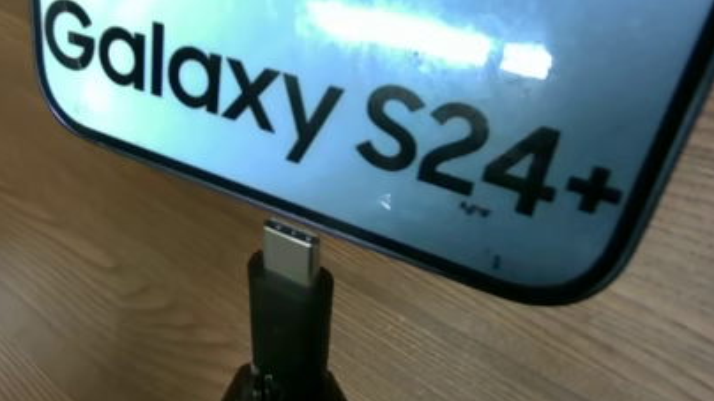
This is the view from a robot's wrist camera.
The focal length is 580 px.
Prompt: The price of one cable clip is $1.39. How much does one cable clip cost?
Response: It costs $1.39.

Prompt: Distance from camera: which is greater, the point at 251,182 or the brown wooden table at 660,384? Format: JSON
Response: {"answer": "brown wooden table at 660,384"}

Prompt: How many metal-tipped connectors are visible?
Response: There is one metal-tipped connector.

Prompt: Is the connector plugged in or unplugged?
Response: The connector is unplugged.

Prompt: Next, the distance between the brown wooden table at 660,384 and the point at 251,182. I need it in cm. Format: JSON
Response: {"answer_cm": 35.0}

Prompt: What's the camera depth reading for the point at 313,90, in cm? Format: JSON
Response: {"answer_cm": 5.9}

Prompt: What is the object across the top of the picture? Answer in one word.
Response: Phone

